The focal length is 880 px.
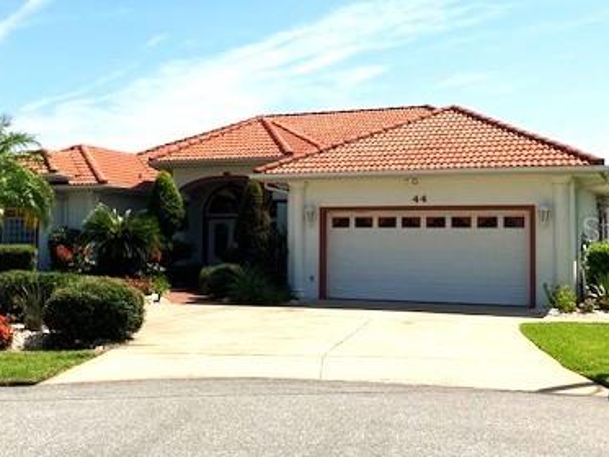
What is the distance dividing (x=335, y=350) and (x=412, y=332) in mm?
2526

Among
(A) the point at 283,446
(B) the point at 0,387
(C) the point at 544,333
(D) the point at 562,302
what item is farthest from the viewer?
(D) the point at 562,302

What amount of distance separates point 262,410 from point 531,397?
290cm

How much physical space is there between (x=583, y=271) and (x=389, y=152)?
17.0ft

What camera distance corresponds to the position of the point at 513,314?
59.1 ft

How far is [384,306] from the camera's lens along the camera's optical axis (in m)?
19.5

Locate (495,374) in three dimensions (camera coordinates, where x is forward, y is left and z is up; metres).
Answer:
(10.73, -2.28, -1.75)

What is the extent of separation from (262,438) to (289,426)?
48 cm

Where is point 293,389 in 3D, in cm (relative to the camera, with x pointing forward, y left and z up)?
(956, 13, -174)

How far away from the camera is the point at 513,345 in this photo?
1328cm

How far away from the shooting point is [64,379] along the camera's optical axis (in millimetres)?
10271

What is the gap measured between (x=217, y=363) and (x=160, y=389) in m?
1.92

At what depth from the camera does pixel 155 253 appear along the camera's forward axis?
24186 millimetres

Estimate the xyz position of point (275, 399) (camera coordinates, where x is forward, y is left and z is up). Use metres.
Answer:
(8.96, 0.30, -1.73)

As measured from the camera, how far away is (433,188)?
20176 mm

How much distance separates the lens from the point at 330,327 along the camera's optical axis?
608 inches

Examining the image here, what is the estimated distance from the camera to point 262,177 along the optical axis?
2107cm

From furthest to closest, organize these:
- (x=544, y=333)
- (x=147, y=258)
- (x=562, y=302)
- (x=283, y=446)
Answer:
(x=147, y=258) → (x=562, y=302) → (x=544, y=333) → (x=283, y=446)

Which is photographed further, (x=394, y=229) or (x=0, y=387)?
(x=394, y=229)

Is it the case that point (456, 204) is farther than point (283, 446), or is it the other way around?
point (456, 204)

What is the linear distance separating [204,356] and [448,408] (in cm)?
433

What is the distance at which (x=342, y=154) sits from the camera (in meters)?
21.8
